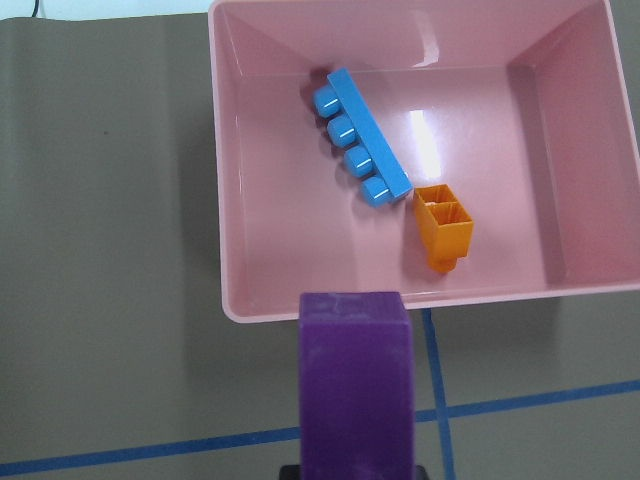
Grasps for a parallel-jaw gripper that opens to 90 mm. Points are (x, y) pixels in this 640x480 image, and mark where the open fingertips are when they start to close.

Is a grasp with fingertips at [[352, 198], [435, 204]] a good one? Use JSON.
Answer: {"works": false, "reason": "finger_hits_object"}

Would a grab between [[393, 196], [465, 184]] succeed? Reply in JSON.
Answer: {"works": false, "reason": "blocked"}

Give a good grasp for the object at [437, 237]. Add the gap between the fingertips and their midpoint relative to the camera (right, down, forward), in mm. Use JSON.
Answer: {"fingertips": [[400, 225], [483, 225]], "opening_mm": 75, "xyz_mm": [107, -15, 410]}

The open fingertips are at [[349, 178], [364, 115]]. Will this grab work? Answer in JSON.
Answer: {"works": false, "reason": "finger_hits_object"}

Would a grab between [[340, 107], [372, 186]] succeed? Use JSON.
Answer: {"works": false, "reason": "too_narrow"}

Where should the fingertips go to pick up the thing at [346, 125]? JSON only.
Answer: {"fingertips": [[339, 184], [373, 109]]}

